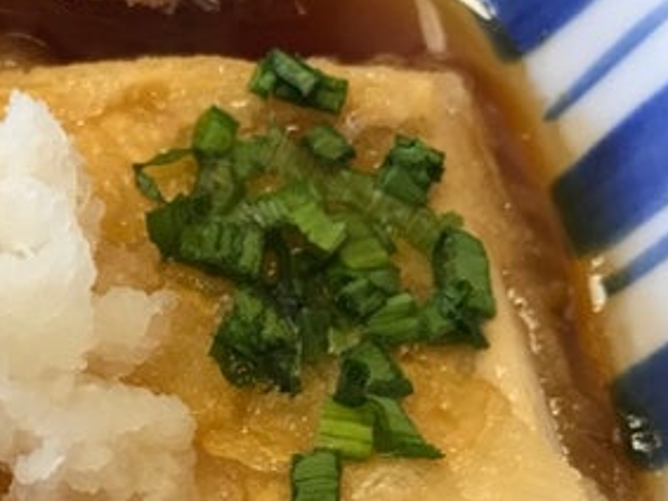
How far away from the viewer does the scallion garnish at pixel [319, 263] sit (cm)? 20.6 centimeters, roughly.
